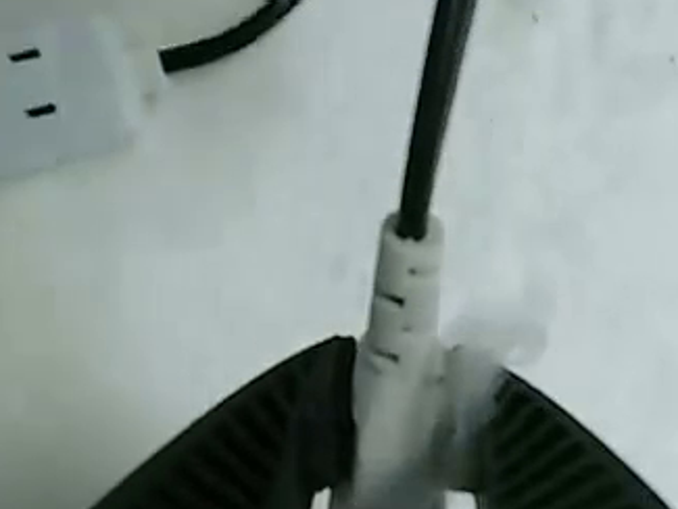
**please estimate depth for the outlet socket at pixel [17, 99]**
221 millimeters

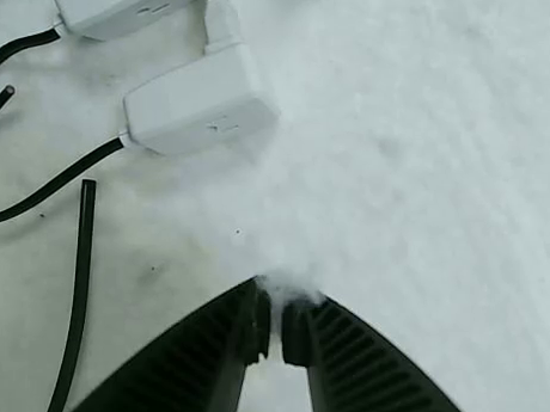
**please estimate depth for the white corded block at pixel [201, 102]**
184 millimeters

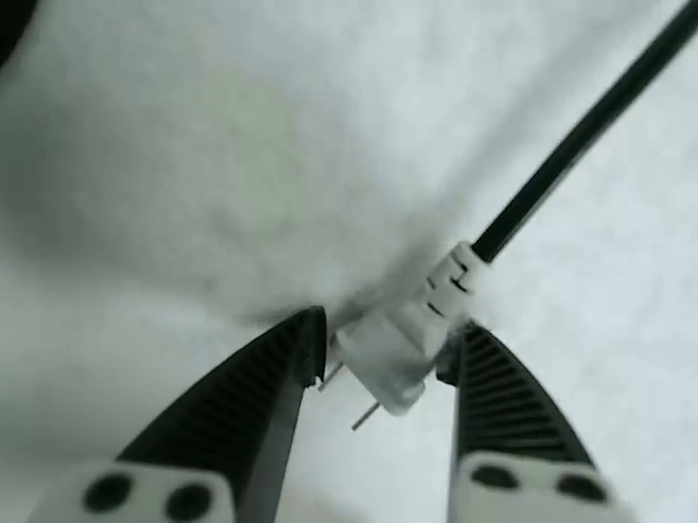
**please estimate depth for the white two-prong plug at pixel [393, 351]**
111 millimeters

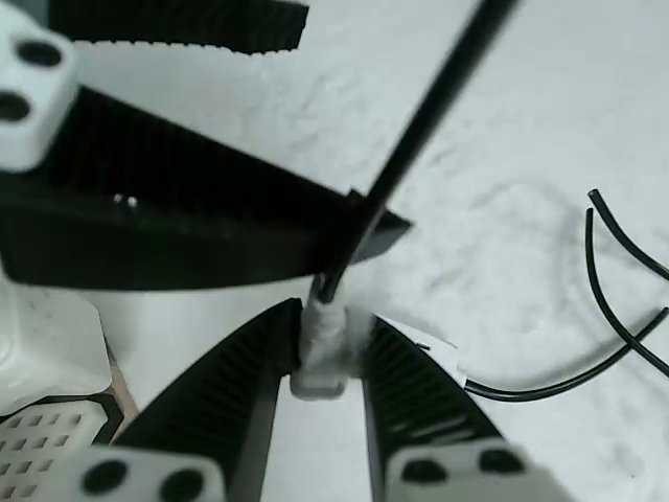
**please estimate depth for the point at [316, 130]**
287 millimeters

